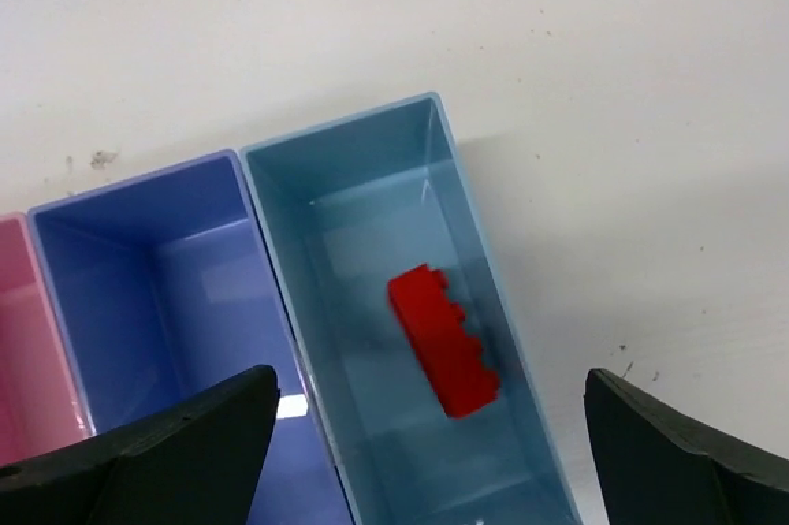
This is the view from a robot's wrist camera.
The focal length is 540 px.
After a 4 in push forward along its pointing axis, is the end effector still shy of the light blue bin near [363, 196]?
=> yes
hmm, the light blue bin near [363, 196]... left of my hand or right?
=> left
